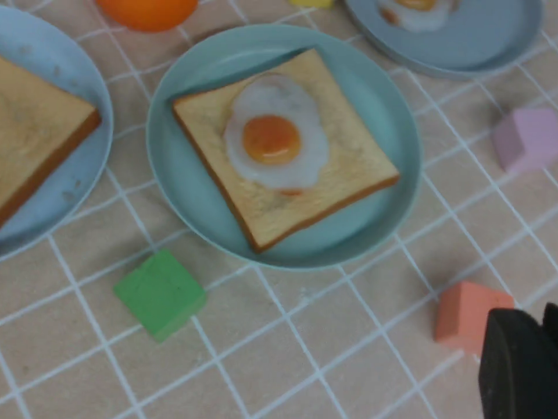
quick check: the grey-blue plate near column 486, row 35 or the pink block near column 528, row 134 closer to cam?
Should be the pink block.

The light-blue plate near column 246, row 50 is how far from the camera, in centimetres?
Maybe 39.7 centimetres.

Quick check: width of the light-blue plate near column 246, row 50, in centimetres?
My estimate is 18.9 centimetres.

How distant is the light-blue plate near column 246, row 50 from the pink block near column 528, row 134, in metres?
Close to 0.223 metres.

